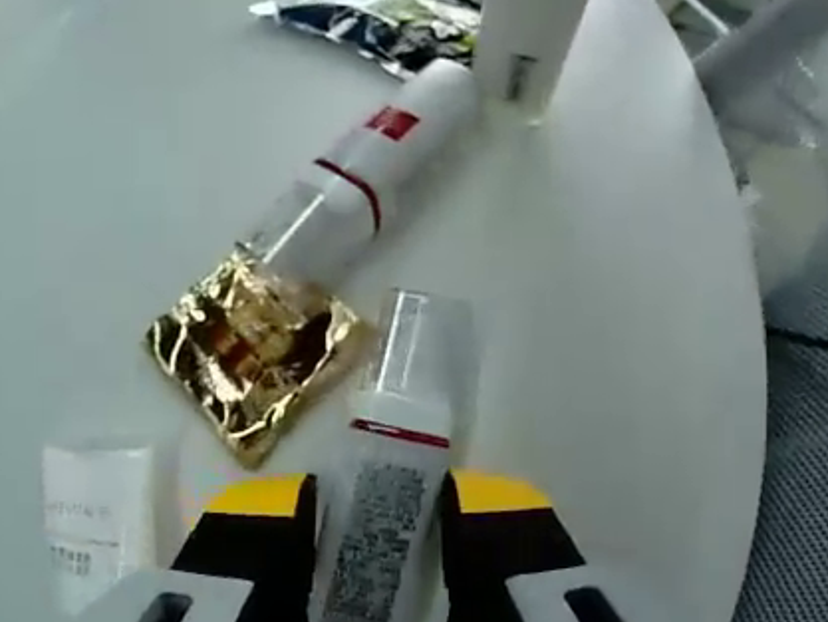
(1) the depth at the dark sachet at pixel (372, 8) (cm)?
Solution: 21.7 cm.
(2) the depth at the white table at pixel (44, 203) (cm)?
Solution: 17.3 cm.
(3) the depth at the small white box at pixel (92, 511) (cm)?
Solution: 10.5 cm.
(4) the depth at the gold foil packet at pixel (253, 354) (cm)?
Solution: 13.8 cm.
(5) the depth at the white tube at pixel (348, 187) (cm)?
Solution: 13.2 cm.
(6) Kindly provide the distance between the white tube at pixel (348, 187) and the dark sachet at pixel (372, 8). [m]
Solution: 0.166 m.
